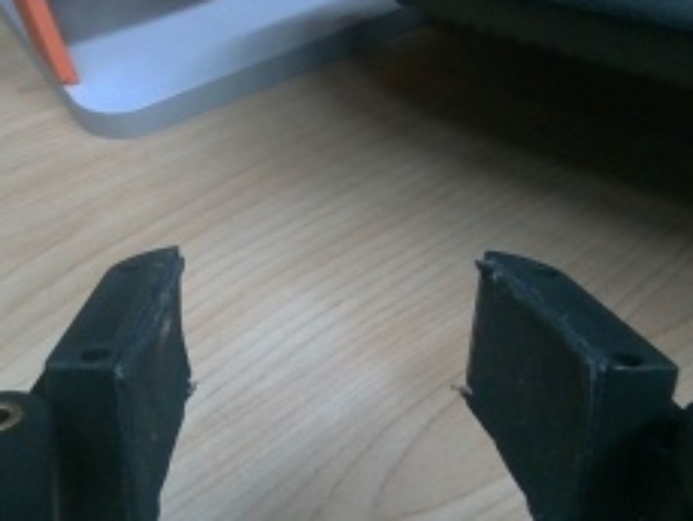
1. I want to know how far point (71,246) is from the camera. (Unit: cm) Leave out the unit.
21.1
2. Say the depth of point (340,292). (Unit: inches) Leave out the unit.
8.0
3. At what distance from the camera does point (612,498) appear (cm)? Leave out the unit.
8.2
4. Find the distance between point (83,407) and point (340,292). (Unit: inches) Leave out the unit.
5.4
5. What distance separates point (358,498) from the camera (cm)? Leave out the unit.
16.2
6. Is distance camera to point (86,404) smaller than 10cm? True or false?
true
